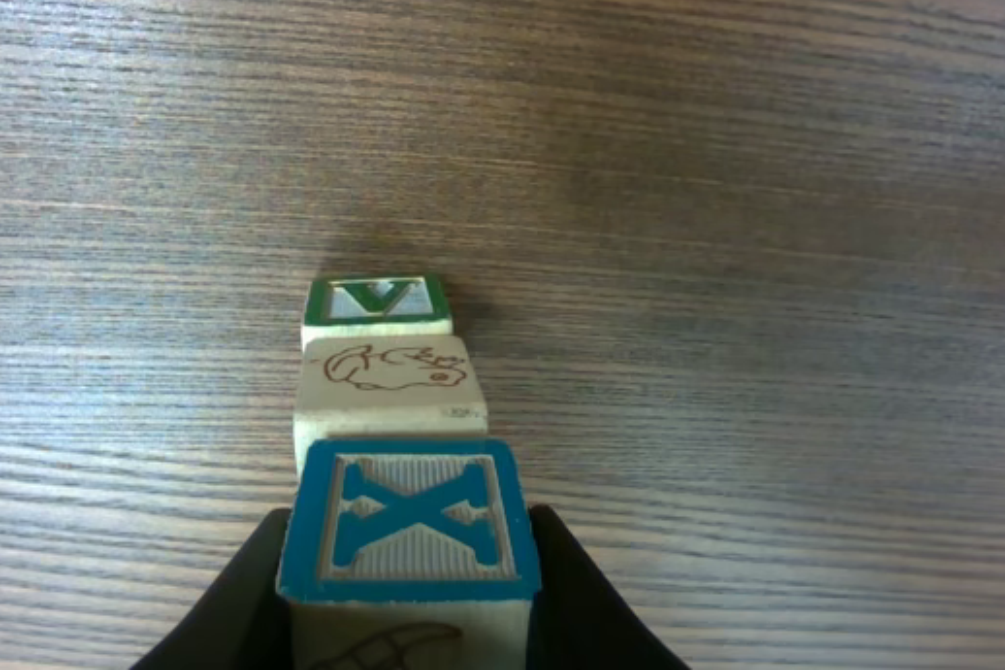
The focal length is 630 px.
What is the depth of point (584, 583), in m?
0.069
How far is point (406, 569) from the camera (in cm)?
7.3
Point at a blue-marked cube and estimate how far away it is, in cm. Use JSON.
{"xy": [410, 554], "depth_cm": 7.4}
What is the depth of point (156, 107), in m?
0.133
